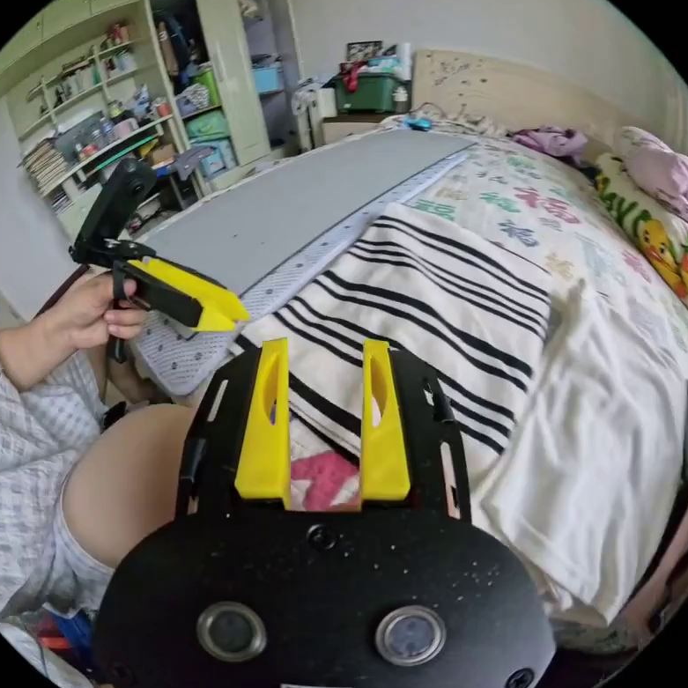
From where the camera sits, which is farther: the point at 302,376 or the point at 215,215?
the point at 215,215

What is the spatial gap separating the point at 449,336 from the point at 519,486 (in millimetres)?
191

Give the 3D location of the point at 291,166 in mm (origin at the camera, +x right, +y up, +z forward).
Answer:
(-185, 670, 782)

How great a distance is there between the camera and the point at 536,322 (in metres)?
0.31

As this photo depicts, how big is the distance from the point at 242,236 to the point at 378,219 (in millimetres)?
286

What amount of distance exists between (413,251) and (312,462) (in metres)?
0.35

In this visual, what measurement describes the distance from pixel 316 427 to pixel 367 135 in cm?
163.3

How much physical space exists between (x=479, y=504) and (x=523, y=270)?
0.39 m

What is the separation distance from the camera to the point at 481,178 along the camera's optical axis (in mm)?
693

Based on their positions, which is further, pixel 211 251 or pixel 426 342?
pixel 211 251

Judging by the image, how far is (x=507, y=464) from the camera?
0.21 meters

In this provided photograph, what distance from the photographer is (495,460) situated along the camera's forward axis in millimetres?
215

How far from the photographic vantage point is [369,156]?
0.82m

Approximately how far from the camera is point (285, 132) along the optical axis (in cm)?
265.3

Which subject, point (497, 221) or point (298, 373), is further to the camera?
point (497, 221)

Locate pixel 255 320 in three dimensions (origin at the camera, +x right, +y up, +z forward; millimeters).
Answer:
(-125, 34, 333)

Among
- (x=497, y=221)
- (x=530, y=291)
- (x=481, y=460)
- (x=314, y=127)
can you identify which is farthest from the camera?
(x=314, y=127)

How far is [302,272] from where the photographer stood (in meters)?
0.39

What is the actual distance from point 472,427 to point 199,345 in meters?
0.37

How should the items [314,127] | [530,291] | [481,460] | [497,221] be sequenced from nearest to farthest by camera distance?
[481,460] < [530,291] < [497,221] < [314,127]

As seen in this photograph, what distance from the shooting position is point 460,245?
39.3 centimetres

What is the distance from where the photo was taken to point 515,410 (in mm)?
241

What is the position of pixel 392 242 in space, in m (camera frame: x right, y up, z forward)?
(0.084, 0.170, 0.398)
